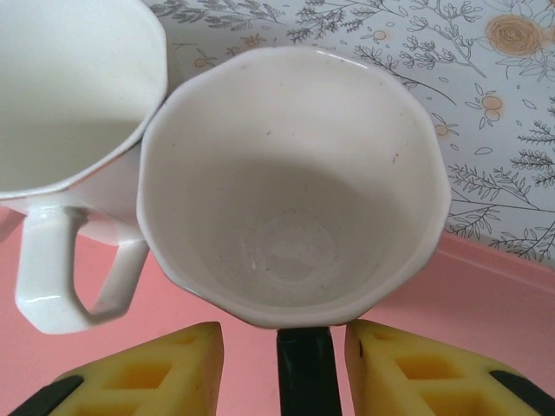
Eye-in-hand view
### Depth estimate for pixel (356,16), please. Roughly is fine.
About 0.26 m

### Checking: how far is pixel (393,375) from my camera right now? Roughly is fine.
About 0.06 m

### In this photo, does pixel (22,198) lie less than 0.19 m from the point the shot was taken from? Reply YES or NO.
YES

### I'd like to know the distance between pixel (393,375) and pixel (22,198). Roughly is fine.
About 0.11 m

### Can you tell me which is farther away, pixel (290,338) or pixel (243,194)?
Pixel (243,194)

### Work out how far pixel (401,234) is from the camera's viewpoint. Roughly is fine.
About 0.10 m

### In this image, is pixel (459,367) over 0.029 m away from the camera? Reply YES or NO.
YES

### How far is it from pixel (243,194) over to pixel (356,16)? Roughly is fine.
About 0.21 m

